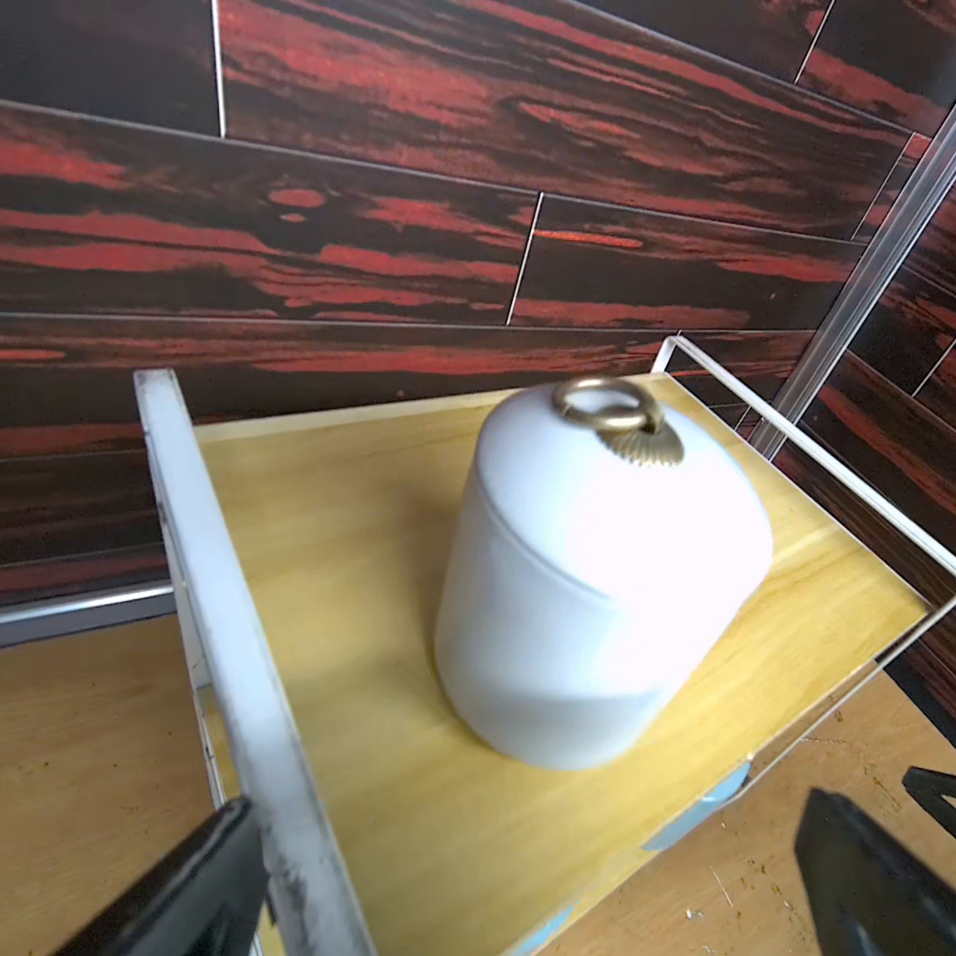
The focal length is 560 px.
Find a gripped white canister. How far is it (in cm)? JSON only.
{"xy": [613, 531], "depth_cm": 11.2}
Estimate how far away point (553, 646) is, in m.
0.12
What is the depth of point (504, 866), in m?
0.14
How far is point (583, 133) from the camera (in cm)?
41.7
